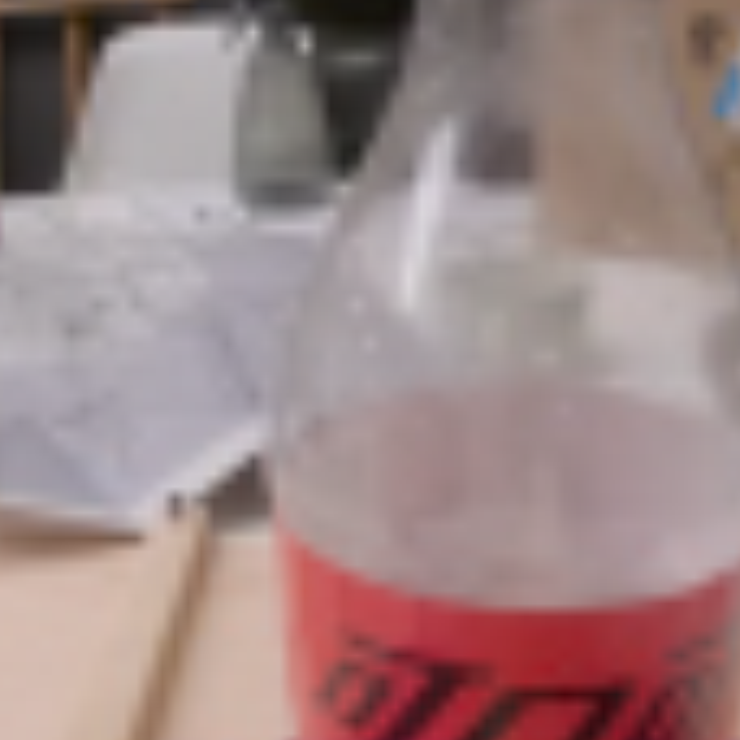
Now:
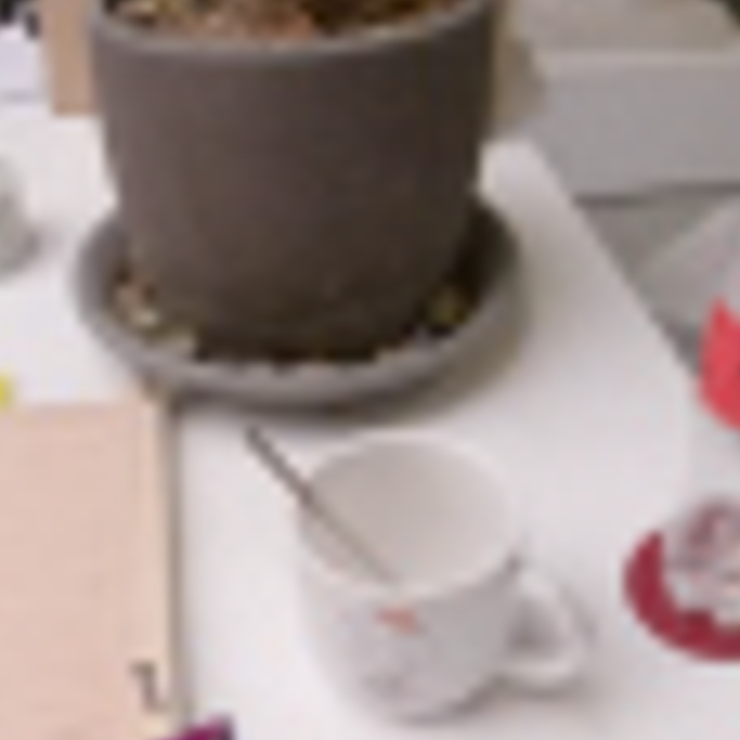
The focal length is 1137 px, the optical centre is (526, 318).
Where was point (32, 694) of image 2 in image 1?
out of view
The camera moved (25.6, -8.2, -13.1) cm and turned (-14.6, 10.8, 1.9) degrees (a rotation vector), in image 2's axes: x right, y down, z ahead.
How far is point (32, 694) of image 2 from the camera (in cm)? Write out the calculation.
In image 1: out of view, so can't triangulate
Depth: about 42.9 cm
